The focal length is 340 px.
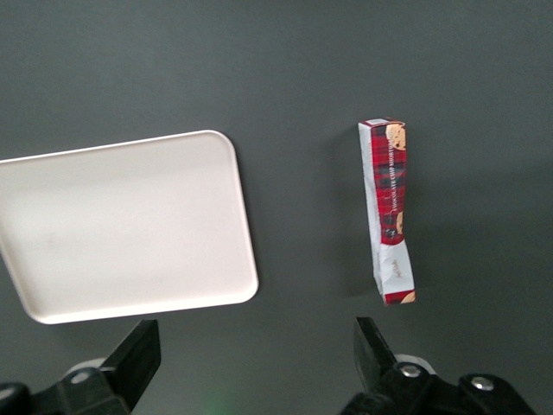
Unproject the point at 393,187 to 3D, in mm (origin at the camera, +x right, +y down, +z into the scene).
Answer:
(136, -29, 397)

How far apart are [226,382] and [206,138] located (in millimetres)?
408

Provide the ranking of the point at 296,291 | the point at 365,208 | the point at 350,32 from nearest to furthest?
1. the point at 350,32
2. the point at 365,208
3. the point at 296,291

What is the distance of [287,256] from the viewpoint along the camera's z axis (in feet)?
1.681

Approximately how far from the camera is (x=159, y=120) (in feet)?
1.513

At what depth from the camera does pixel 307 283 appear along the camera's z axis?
52.3 centimetres

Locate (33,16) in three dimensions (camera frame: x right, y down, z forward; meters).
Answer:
(-0.314, -0.249, 0.428)

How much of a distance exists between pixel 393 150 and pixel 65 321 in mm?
564

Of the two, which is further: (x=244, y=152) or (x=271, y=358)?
(x=271, y=358)

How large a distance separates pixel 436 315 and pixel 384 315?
0.082m

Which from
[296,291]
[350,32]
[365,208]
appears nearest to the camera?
[350,32]

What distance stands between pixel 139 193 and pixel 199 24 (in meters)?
0.242

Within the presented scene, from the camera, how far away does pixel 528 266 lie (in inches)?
20.03

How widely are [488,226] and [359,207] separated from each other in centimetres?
19.6

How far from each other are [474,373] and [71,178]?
700 mm

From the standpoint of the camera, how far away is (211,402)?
0.582m

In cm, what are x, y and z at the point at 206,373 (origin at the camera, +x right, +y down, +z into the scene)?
(-12.3, 27.7, 57.0)

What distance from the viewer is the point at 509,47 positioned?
42.9cm

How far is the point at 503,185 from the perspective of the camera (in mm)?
479

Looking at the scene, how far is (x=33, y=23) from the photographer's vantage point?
1.413ft

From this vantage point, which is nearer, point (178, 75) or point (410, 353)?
point (178, 75)

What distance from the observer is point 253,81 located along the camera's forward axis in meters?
0.445

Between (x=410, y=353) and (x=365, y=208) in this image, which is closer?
(x=365, y=208)
